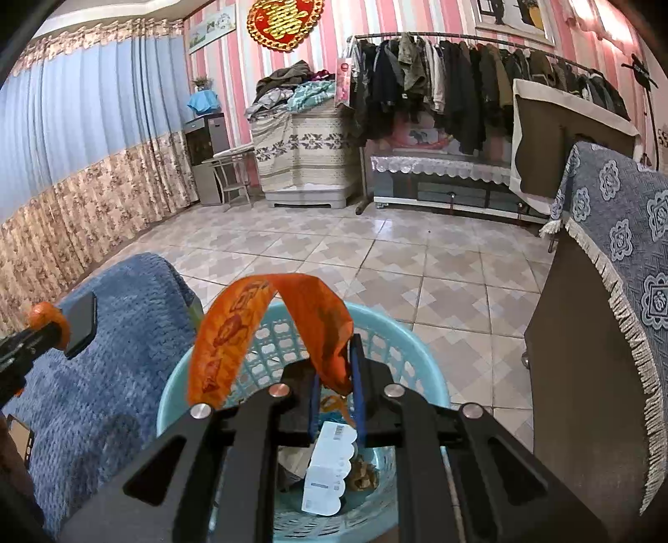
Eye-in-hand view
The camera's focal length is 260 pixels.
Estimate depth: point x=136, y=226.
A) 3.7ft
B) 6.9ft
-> B
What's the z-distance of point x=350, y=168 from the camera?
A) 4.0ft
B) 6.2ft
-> B
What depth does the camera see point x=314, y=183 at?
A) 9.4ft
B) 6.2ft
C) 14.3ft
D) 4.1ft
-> B
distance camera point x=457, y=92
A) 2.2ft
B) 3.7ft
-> B
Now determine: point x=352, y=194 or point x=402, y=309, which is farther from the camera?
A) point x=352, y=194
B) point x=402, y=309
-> A
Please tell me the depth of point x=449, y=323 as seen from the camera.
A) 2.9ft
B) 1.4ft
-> A
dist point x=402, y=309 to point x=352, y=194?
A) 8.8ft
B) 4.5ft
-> B
